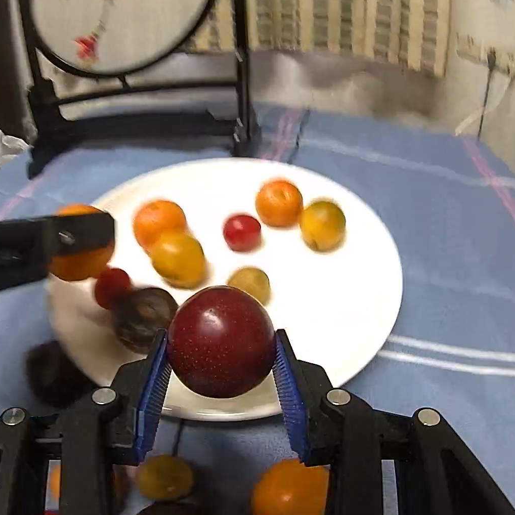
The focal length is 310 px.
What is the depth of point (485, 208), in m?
0.284
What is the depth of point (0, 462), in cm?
4.5
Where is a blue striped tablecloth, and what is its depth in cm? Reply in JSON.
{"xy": [474, 269], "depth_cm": 22.1}
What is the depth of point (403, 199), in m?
0.309
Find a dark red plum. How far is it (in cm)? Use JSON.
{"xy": [222, 341], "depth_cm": 10.0}
